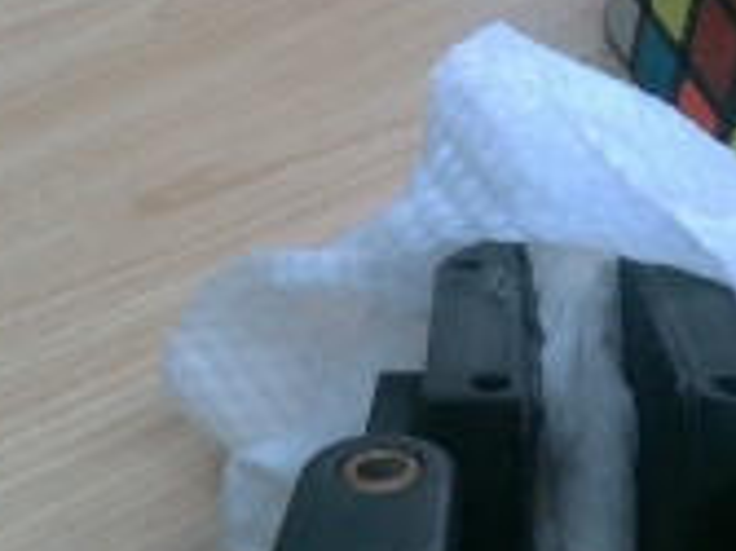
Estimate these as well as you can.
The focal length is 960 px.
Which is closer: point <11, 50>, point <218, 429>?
point <218, 429>
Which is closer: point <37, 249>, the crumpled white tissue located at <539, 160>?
the crumpled white tissue located at <539, 160>
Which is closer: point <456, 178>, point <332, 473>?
point <332, 473>
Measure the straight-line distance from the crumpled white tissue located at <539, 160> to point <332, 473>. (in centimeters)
about 4.6 centimeters
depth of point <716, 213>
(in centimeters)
about 10.1 centimeters
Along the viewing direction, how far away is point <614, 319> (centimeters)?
about 9.3 centimeters
